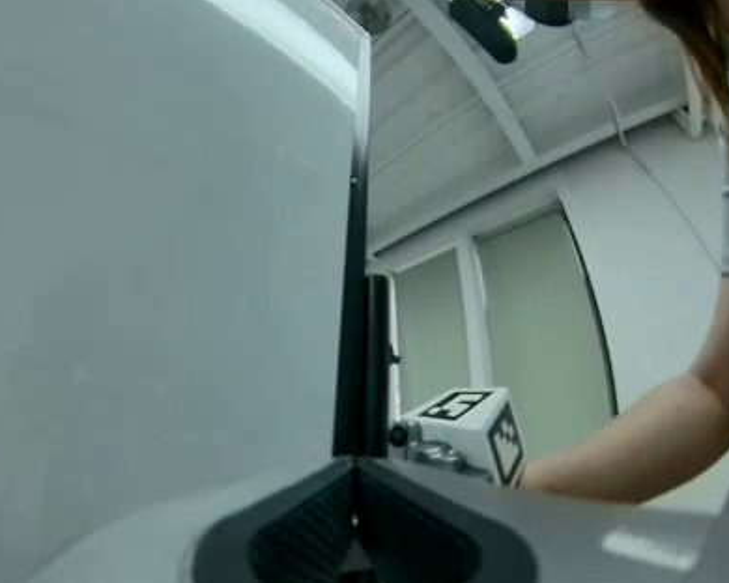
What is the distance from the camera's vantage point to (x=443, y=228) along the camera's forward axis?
7.433 feet

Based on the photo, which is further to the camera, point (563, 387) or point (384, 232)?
point (384, 232)

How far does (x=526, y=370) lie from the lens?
1.559 m

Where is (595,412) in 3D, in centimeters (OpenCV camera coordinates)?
(125.9, 61.3, 120.9)

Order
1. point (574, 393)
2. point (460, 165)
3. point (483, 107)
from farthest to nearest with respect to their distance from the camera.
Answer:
point (460, 165)
point (483, 107)
point (574, 393)

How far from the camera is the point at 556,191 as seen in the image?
5.467 feet

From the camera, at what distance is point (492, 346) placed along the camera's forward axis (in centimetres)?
176.4

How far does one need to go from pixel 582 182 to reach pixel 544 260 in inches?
22.56

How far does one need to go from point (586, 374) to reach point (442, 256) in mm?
1348

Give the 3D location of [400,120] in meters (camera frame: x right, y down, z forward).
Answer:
(0.240, -1.085, 1.663)

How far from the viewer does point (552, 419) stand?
1.352 m

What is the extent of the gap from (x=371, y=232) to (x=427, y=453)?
254.4 centimetres

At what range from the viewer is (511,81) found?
1354 millimetres

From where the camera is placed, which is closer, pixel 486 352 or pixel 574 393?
pixel 574 393

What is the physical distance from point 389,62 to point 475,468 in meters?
1.807

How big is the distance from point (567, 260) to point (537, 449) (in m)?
1.159

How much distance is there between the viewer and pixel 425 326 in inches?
85.25

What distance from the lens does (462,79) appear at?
4.578ft

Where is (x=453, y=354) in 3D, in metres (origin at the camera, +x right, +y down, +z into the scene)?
(0.632, 0.435, 1.920)

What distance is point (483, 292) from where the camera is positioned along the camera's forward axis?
6.388ft

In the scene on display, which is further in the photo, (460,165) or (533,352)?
(460,165)

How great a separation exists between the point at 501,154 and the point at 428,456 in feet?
7.146

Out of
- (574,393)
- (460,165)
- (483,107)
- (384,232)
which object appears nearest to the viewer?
(574,393)
